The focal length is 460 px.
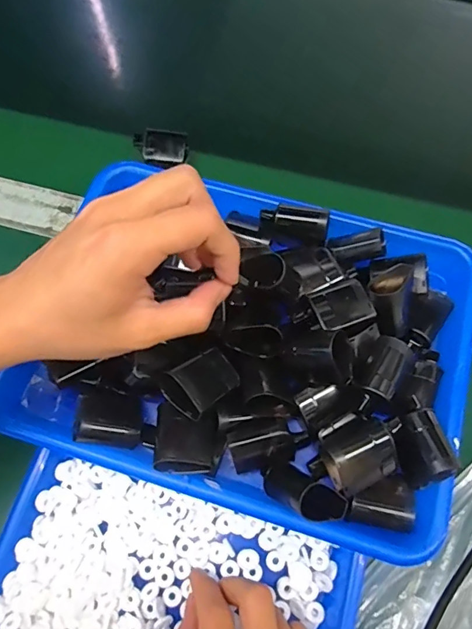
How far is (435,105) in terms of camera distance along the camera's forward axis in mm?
708

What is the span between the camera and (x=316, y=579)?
12.43 inches

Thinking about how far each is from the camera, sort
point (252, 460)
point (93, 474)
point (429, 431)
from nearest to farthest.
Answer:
point (429, 431) → point (252, 460) → point (93, 474)

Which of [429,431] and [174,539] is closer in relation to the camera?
[429,431]

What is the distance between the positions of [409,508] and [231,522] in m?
0.12

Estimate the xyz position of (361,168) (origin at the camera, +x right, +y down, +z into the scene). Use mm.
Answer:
(226, -259, 847)

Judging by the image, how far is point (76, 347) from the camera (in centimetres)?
23.5

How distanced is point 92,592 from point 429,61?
76.9cm

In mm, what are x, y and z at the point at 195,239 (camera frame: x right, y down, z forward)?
(-19, -35, 222)

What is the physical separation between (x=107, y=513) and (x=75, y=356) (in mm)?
159

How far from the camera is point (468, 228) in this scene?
511 millimetres

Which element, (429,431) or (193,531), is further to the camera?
(193,531)

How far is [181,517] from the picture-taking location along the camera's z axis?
33.6 centimetres

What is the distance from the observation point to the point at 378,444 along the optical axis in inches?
11.25

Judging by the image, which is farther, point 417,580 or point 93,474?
point 93,474

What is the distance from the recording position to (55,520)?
1.086ft

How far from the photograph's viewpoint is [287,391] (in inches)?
12.90

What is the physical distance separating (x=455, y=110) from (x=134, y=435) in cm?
65.8

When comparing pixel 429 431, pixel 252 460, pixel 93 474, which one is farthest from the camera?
pixel 93 474

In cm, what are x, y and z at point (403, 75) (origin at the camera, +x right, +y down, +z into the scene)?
(25.4, -35.9, 72.4)

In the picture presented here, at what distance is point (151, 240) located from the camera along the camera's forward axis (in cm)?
21.4

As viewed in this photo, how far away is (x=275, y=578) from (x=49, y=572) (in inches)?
6.31
